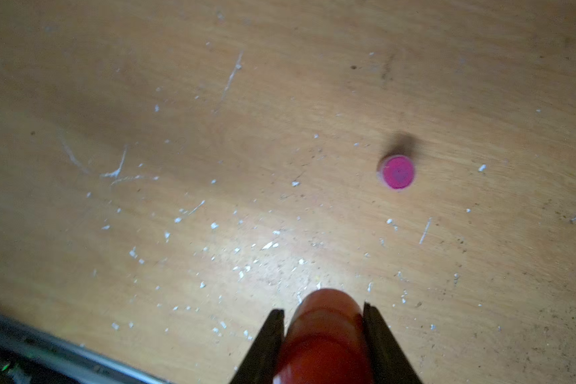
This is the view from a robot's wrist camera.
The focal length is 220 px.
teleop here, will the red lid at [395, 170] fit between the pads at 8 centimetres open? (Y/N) Y
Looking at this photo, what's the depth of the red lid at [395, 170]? about 21.7 centimetres
